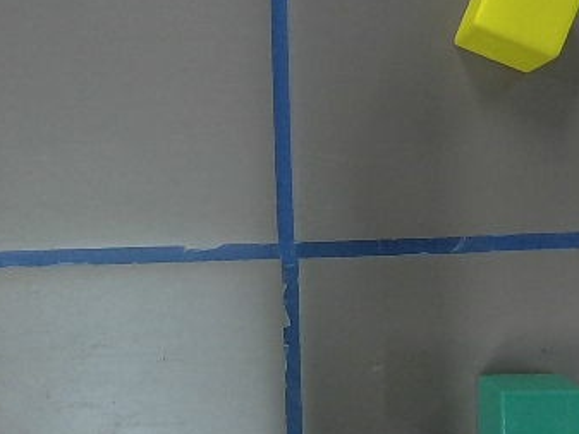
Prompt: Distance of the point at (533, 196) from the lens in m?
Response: Roughly 0.490 m from the viewpoint.

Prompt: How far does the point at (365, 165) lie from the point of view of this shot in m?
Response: About 0.487 m.

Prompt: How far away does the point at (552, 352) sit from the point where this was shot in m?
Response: That's 0.490 m.

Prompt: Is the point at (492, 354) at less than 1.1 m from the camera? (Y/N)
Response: Y

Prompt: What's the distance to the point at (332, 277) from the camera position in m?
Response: It's roughly 0.486 m from the lens.

